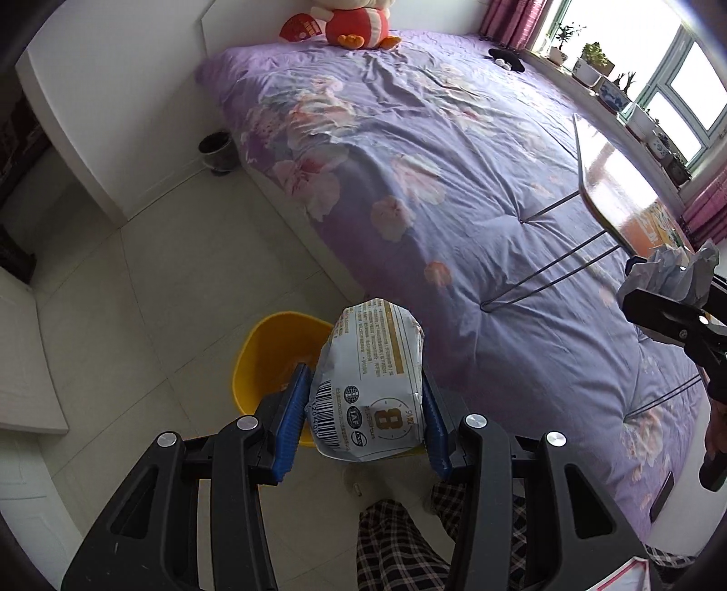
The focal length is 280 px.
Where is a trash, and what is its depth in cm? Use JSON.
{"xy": [364, 405], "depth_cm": 9.1}
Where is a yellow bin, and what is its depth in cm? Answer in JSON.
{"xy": [286, 339], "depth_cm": 55.6}
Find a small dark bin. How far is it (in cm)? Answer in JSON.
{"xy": [218, 150], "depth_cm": 89.1}
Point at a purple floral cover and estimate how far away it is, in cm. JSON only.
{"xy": [415, 154], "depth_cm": 50.5}
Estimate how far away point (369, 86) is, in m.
0.625
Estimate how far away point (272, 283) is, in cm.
89.6
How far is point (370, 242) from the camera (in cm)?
45.9
